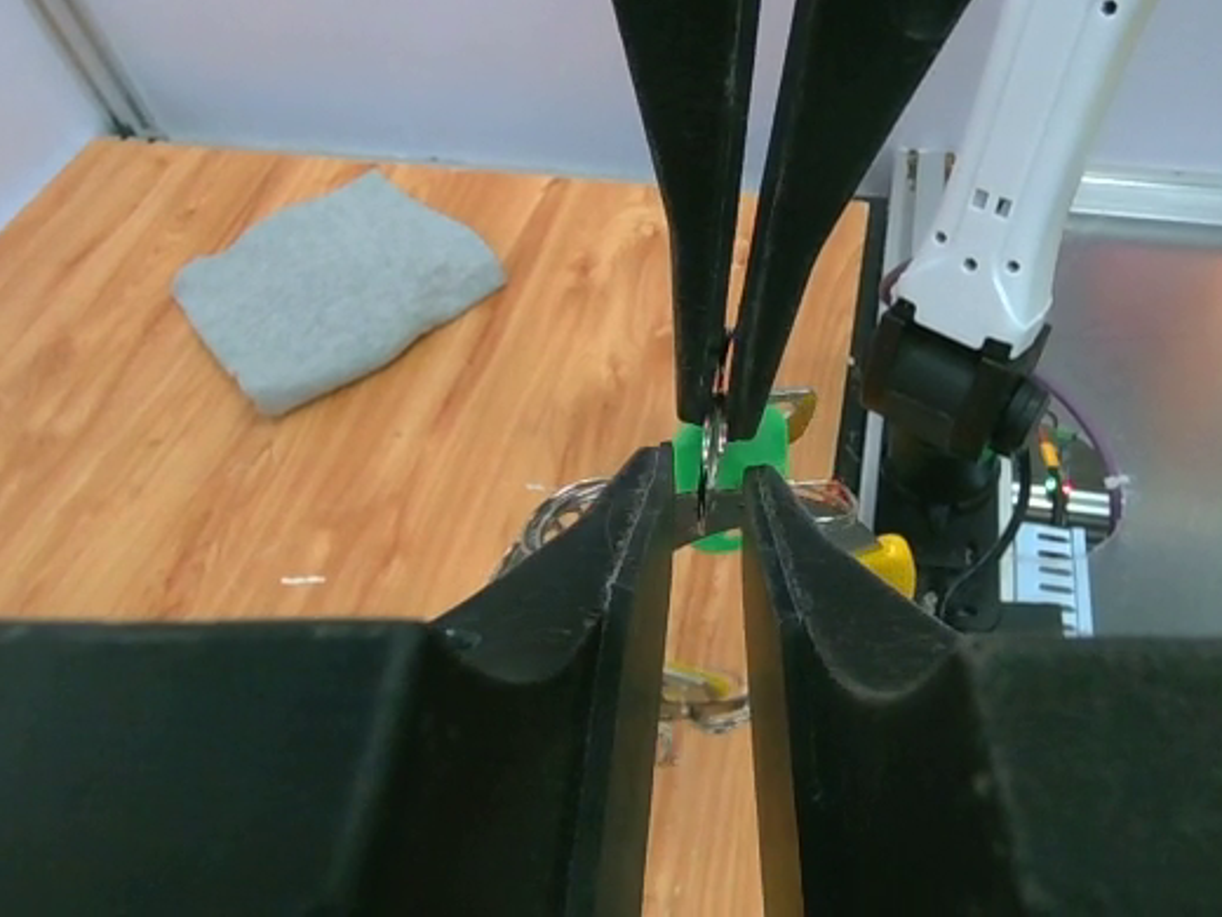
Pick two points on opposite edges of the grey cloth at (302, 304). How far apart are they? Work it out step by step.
Real size ≈ 18.8 cm
Edge pixels: (215, 356), (448, 219)
Size in the image = √((448 − 215)² + (356 − 219)²) = 270 px
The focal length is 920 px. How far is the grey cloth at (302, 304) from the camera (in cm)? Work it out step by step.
Distance from the camera = focal length × real size ÷ size in the image = 920 × 18.8 ÷ 270 = 64.1 cm
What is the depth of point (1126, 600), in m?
0.497
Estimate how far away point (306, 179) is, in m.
0.773
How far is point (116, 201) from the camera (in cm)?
77.0
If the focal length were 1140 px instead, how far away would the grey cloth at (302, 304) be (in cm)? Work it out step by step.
Distance from the camera = focal length × real size ÷ size in the image = 1140 × 18.8 ÷ 270 = 79.4 cm
